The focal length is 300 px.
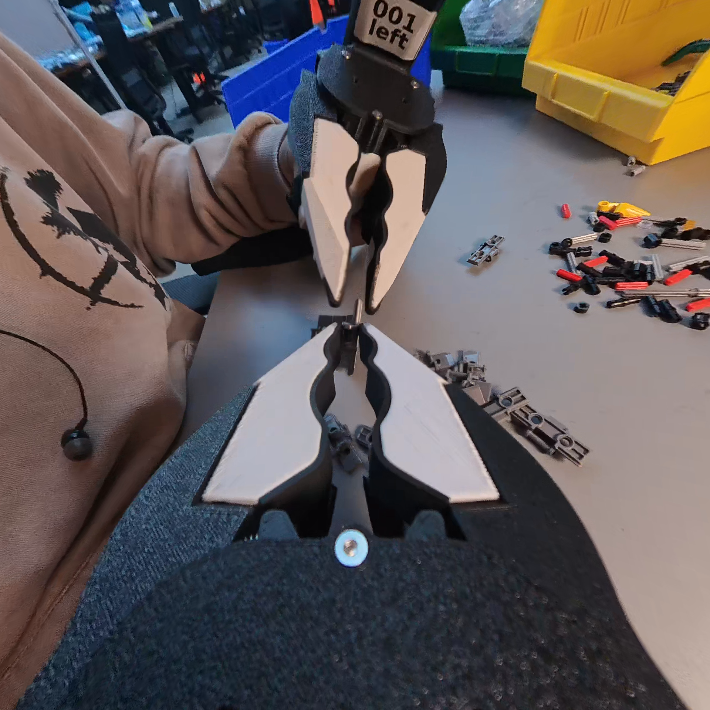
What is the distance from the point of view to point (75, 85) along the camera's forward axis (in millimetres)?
2286

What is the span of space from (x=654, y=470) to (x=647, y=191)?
24.3 centimetres

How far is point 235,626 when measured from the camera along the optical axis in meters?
0.043

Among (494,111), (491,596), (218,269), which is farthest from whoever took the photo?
(494,111)

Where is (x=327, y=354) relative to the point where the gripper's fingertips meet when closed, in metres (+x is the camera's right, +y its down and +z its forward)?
(-0.010, 0.014, -0.040)

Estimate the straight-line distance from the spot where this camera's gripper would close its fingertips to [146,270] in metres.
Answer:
0.223

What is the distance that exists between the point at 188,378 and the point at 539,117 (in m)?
0.495

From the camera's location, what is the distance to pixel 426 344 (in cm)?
21.5

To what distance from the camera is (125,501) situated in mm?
188

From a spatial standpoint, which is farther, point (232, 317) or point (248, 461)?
point (232, 317)

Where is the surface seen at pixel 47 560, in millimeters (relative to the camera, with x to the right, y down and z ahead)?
(-160, 107, 155)

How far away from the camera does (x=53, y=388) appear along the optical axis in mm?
170

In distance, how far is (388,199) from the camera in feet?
0.530

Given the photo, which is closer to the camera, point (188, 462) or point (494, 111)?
point (188, 462)

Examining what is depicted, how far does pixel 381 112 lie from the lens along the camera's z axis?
0.168 m

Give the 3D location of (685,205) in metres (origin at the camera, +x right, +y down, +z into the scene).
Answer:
(0.256, -0.115, 0.230)

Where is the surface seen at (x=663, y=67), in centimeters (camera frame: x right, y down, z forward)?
(37.2, -34.6, 35.9)

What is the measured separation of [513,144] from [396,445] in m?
0.417

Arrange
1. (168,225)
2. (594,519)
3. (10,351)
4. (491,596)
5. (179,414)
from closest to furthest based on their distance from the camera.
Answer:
(491,596) < (594,519) < (10,351) < (179,414) < (168,225)

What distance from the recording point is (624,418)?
157 mm

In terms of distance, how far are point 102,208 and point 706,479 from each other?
0.464 meters

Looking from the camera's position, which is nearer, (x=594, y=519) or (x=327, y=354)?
(x=327, y=354)

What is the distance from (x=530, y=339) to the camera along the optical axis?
0.197 meters

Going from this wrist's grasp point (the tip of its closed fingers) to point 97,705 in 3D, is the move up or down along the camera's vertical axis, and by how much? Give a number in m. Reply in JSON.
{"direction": "down", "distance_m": 0.057}

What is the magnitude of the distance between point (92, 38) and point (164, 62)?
1.314 meters

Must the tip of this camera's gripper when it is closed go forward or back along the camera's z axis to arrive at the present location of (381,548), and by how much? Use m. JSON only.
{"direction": "back", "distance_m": 0.101}

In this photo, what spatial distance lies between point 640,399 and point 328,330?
0.566 feet
